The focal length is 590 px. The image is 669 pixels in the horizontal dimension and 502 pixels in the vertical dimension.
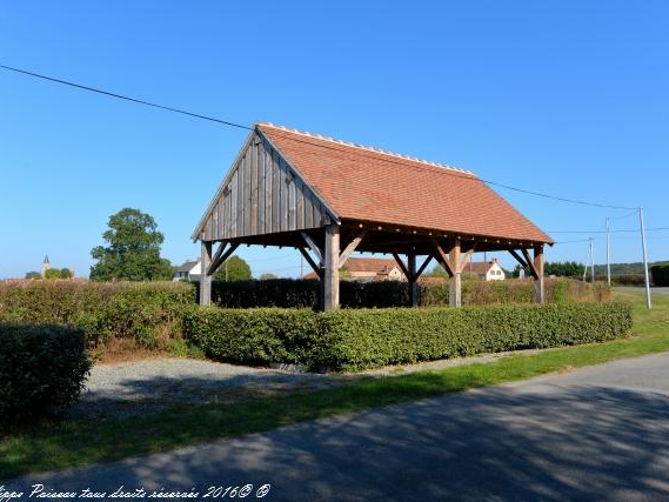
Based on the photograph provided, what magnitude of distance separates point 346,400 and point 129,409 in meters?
3.15

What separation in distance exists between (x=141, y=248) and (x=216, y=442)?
74167mm

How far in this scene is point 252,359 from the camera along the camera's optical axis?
1446 centimetres

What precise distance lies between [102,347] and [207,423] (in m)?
10.1

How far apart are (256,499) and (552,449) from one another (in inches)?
123

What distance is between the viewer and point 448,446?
241 inches

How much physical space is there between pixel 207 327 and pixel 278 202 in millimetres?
3896

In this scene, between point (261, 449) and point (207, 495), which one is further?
point (261, 449)

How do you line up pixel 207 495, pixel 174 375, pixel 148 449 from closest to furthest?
pixel 207 495 < pixel 148 449 < pixel 174 375

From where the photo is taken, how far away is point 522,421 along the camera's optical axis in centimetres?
730

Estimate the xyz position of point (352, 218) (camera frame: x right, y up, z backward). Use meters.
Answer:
(0.40, 0.74, -13.18)

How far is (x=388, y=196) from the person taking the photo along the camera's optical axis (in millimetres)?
15444

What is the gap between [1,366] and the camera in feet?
22.7

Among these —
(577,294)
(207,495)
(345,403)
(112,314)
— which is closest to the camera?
(207,495)

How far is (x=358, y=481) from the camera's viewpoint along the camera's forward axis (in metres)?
5.00

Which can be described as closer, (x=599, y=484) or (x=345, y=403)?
(x=599, y=484)

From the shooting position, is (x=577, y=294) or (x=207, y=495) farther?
(x=577, y=294)

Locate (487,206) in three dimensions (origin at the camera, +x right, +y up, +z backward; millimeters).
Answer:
(5112, 1497, -19607)

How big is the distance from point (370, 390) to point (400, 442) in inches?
121

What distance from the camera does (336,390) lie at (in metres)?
9.70

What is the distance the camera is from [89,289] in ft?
53.0

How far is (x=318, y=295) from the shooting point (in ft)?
67.6

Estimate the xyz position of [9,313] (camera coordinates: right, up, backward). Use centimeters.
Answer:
(-841, -161, -1536)
